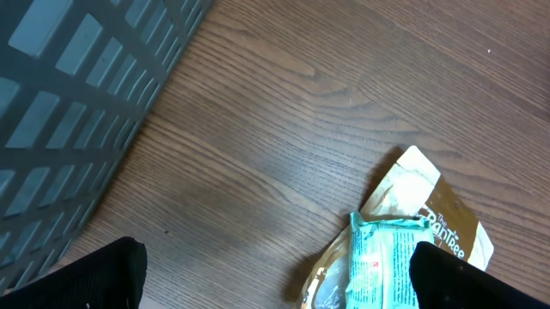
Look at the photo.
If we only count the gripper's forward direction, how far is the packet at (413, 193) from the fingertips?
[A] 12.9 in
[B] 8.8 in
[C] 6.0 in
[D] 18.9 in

C

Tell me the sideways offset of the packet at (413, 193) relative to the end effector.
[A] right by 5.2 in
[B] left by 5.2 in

A

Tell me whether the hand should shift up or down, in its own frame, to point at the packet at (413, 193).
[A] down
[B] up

A

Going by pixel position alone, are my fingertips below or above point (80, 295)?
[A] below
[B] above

B

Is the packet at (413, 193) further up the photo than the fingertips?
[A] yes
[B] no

A

